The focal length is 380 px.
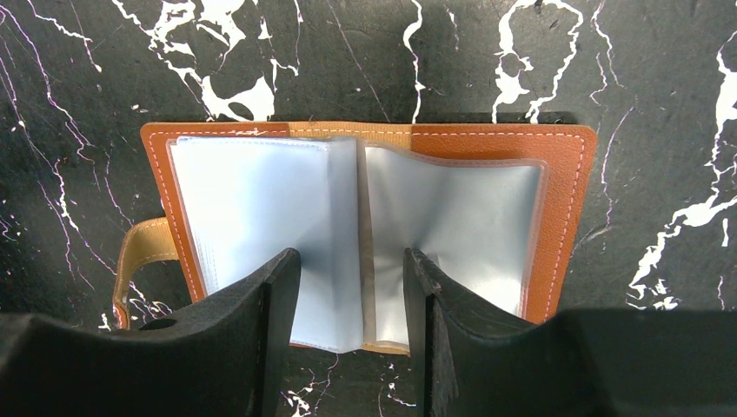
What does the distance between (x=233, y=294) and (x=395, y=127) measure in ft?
0.247

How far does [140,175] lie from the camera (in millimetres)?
156

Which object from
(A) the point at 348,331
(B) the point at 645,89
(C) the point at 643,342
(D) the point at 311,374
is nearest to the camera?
(C) the point at 643,342

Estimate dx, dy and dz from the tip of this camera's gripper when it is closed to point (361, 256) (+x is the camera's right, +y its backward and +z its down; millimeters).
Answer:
(5, -1, 0)

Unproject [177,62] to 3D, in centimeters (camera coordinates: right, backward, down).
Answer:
(-6.8, -13.3, -5.3)

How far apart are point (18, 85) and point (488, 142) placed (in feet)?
0.591

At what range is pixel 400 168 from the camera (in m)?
0.132

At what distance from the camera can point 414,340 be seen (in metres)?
0.114

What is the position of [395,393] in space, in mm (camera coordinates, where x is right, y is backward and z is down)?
(13, -189, 91)

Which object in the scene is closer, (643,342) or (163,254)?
(643,342)

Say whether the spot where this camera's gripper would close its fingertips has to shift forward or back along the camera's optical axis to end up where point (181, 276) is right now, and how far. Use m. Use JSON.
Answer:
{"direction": "forward", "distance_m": 0.027}

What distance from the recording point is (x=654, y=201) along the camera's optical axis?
0.426ft

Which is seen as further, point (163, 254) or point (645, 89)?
point (163, 254)

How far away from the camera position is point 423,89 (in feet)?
0.411

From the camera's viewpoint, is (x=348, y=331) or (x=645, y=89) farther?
(x=348, y=331)

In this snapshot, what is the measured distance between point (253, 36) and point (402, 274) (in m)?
0.101

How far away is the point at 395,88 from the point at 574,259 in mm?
93

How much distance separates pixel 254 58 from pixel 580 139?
11.2cm

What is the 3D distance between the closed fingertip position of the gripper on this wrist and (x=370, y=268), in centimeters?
1.0

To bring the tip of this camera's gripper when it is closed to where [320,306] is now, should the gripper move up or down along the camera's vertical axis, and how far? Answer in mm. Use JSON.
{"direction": "down", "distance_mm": 21}

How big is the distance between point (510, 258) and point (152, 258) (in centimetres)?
15.2

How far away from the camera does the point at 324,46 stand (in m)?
0.124

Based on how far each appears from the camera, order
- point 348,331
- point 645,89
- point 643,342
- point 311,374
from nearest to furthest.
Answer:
1. point 643,342
2. point 645,89
3. point 348,331
4. point 311,374

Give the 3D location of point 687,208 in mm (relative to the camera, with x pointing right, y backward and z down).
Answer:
(111, -129, -2)

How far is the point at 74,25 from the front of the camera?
0.133m

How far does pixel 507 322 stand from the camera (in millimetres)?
74

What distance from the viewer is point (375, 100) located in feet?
0.424
